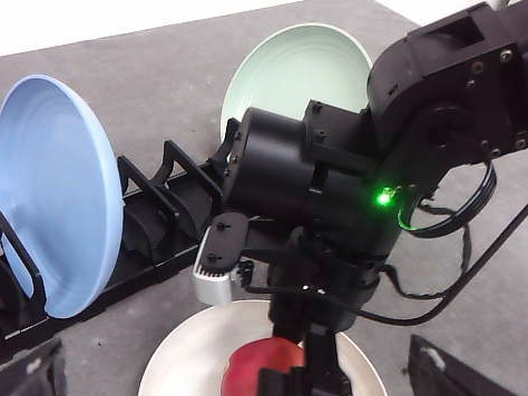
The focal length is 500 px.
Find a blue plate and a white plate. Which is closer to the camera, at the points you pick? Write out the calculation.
Blue plate: pixel (57, 191), depth ≈ 46.0 cm
White plate: pixel (304, 63), depth ≈ 58.5 cm
Depths: 46.0 < 58.5
Closer to the camera: blue plate
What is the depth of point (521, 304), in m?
0.54
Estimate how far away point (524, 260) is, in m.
0.59
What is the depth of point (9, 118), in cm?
45.6
